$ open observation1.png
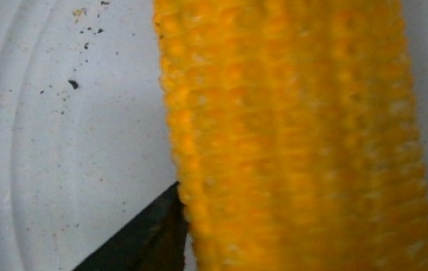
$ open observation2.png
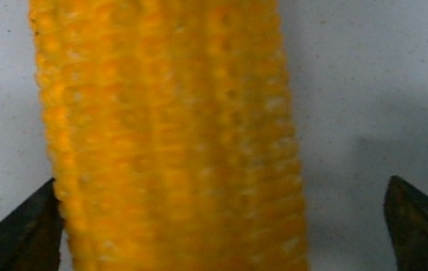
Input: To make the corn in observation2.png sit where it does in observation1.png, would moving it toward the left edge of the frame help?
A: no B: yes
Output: A
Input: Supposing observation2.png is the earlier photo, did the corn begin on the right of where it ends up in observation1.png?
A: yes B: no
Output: B
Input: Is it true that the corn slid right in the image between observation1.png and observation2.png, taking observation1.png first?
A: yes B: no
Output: B
